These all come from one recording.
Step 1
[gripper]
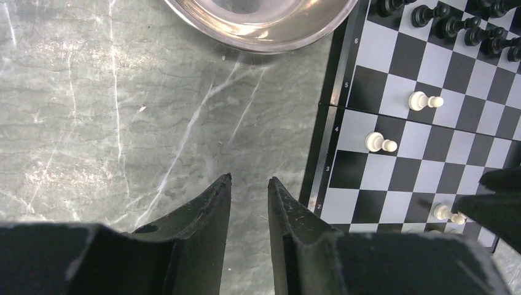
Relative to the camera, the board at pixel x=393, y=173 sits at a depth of 23 centimetres.
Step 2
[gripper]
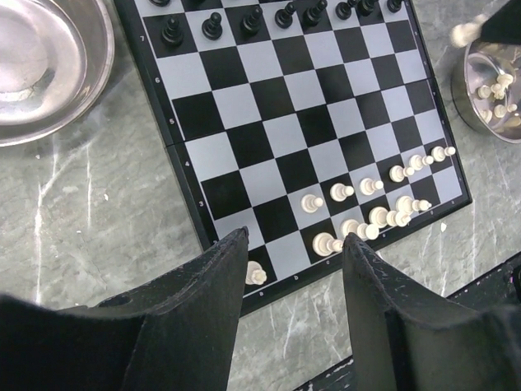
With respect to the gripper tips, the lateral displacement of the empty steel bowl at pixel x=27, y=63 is 19 centimetres to the left.
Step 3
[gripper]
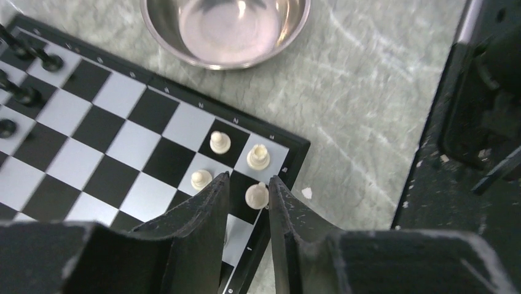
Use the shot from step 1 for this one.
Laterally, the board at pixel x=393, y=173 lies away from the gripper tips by 12 centimetres to the right.
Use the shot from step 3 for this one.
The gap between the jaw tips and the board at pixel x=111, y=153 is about 12 centimetres.
